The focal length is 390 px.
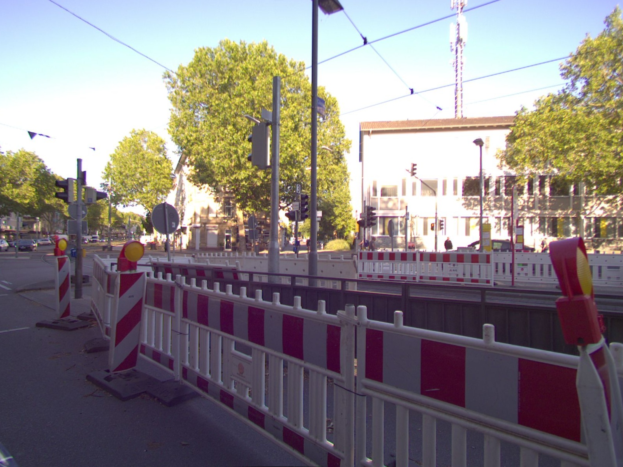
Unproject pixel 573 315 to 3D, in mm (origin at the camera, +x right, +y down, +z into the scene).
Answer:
(5231, 1595, 8240)

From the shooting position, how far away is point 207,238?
53.1m

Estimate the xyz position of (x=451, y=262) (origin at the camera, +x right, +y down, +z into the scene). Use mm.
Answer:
(4168, 852, 11993)

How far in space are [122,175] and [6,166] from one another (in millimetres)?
21996

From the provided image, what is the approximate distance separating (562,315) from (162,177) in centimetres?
5619

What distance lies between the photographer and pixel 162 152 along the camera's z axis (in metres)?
66.3

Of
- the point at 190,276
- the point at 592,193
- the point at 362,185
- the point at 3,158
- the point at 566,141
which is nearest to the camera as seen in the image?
the point at 190,276

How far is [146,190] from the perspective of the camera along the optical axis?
57713 millimetres

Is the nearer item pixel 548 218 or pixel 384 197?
pixel 548 218

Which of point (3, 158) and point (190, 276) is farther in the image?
point (3, 158)

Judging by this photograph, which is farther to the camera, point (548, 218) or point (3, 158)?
point (3, 158)

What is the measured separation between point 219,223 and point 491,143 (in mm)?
33967

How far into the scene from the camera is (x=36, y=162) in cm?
6721

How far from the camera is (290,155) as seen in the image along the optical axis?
114 feet

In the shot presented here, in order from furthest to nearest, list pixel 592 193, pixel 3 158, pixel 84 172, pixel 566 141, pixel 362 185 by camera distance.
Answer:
pixel 3 158
pixel 362 185
pixel 592 193
pixel 566 141
pixel 84 172

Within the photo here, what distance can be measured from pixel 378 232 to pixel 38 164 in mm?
67418

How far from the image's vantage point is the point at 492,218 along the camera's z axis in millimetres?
37676

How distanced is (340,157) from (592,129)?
2858cm

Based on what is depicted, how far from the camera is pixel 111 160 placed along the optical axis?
5936cm

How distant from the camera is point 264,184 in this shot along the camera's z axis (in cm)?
3838

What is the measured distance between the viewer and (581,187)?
36916 millimetres

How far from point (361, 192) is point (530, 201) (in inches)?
642

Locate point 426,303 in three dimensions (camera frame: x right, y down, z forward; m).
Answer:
(2.75, 1.64, 9.66)
